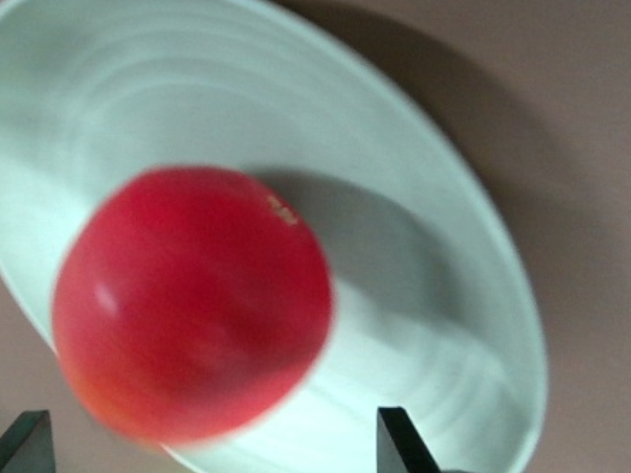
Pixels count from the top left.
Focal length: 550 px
[request] To get the plate @ (108, 74) to the fruit @ (193, 300), which way does it have to go in the frame: down or up?
A: down
B: up
[reply] A
[request] which way should the plate @ (108, 74) move sideways to be horizontally centered in the image? pick one please.
A: left
B: right
[reply] B
[request] Would the fruit @ (193, 300) need to be nudged right or left to be horizontally centred in the image?
A: right
B: left
[reply] A
